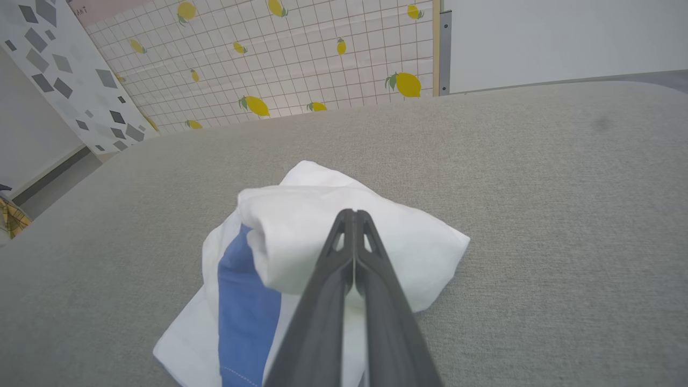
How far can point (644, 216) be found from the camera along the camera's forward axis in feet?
0.66

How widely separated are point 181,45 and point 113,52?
321mm

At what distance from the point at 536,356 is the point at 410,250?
10.4 cm

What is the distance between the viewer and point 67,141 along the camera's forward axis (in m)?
1.63

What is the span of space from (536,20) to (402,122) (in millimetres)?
861

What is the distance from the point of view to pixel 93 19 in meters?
0.92

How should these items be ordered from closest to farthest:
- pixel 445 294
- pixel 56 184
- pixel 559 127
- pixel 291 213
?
pixel 291 213 < pixel 445 294 < pixel 559 127 < pixel 56 184

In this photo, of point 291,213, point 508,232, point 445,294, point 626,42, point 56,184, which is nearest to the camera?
point 291,213

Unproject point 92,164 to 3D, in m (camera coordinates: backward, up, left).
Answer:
(-1.554, 0.172, 1.520)

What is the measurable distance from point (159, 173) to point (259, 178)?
0.20m

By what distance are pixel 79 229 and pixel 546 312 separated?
1.776 feet

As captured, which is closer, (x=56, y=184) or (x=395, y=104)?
(x=395, y=104)

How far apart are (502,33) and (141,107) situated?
148.3cm

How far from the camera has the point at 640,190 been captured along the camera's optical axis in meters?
0.22

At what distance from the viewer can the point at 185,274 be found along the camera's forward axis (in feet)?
0.85

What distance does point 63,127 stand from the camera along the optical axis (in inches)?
63.01

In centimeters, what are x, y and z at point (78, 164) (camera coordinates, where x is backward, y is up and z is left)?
(-161.9, 17.7, 168.1)

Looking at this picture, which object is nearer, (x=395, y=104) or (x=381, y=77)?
(x=395, y=104)

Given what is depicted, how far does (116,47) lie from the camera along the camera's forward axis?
0.98 meters

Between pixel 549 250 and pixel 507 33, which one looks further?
pixel 507 33

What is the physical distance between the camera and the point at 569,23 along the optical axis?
839mm

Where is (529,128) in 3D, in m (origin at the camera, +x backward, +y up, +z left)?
(-0.313, 0.076, -0.221)

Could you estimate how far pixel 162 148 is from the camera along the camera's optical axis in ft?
1.67
